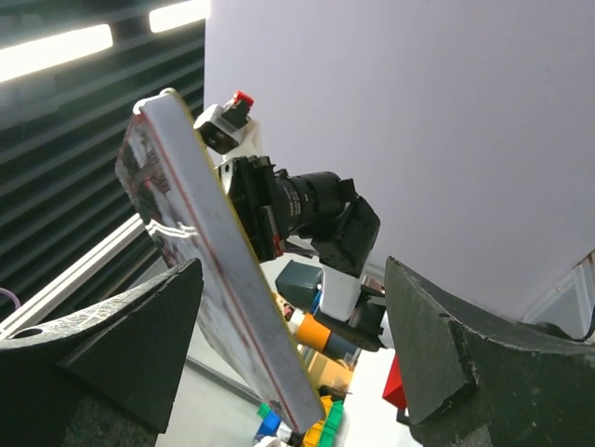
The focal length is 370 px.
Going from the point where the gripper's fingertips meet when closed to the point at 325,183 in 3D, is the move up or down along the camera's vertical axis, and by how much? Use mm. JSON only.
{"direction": "up", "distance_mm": 61}

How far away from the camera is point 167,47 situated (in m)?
3.06

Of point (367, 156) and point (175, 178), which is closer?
point (175, 178)

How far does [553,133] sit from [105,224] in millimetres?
3683

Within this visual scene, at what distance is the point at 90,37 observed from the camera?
7.269 feet

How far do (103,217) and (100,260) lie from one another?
9.709 ft

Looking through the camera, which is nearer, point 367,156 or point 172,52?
point 367,156

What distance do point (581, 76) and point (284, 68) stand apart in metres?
0.49

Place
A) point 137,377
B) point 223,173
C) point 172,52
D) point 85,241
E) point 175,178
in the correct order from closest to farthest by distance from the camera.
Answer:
point 137,377, point 175,178, point 223,173, point 172,52, point 85,241

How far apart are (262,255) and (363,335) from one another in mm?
332

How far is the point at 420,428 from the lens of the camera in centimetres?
10.1

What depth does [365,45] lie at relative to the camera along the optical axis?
62.6 centimetres

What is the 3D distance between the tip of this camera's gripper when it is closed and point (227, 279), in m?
0.03

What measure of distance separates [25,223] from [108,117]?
1.05m

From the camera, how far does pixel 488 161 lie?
65.6 centimetres

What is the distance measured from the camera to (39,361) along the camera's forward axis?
60mm

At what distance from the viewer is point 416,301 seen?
0.10 metres

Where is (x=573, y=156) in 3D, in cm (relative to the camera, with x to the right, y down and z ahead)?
(44.2, -10.6, 59.4)

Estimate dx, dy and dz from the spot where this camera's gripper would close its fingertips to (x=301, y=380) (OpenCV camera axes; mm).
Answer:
(4, 53, 15)

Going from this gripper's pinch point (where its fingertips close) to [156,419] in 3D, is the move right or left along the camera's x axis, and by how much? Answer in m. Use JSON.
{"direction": "left", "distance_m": 0.038}

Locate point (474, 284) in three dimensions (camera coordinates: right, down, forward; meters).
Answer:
(0.387, 0.143, 0.827)

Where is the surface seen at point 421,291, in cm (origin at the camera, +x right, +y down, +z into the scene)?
(3.4, 2.0, 10.5)

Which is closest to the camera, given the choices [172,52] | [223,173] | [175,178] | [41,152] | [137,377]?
[137,377]

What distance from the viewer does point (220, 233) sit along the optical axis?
154mm

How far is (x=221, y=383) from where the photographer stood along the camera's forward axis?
3.66m

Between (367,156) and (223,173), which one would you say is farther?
(367,156)

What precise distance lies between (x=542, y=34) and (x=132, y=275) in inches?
147.90
